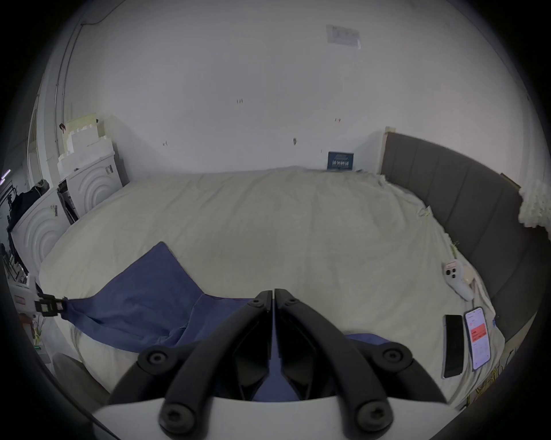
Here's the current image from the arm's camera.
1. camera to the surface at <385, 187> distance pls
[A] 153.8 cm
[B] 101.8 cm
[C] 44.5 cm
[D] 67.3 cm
D
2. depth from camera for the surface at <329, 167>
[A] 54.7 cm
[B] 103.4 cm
B
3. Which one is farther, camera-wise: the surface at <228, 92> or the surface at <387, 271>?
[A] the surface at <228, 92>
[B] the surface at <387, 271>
A
